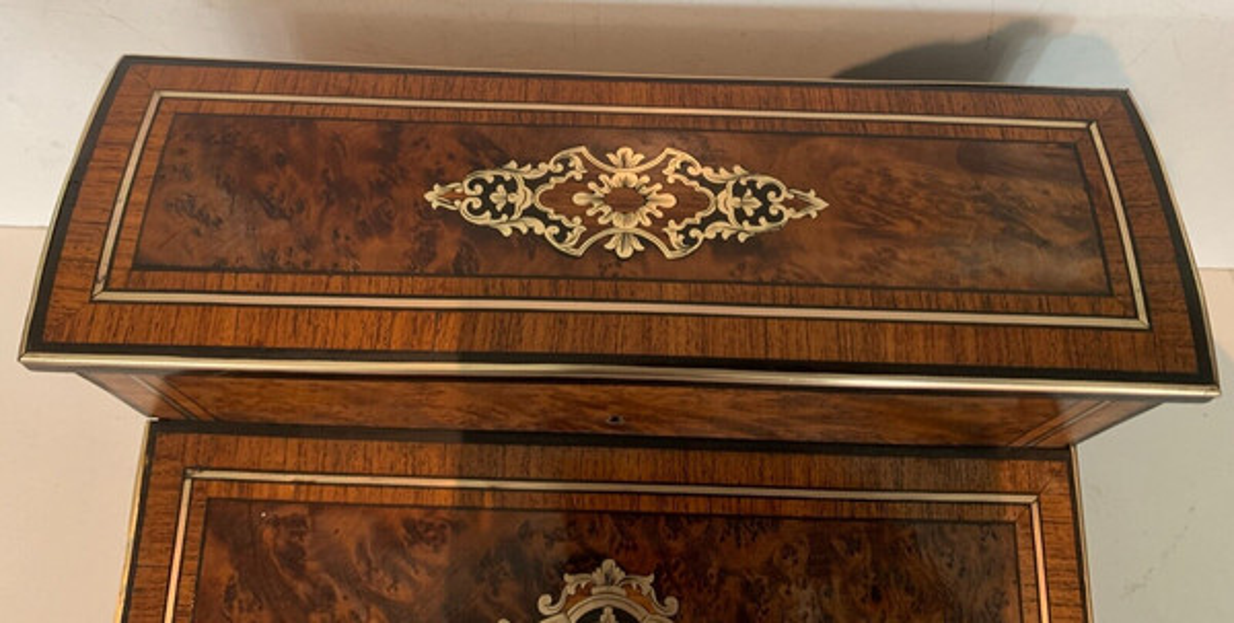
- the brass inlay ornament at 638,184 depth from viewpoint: 35 cm
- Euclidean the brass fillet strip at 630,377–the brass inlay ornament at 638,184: 6 cm
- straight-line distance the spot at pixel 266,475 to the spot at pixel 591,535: 10 cm
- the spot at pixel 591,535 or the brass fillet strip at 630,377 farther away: The spot at pixel 591,535
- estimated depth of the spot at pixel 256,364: 32 cm
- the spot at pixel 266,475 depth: 37 cm
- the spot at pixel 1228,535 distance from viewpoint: 48 cm
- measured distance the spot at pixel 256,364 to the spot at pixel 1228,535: 39 cm
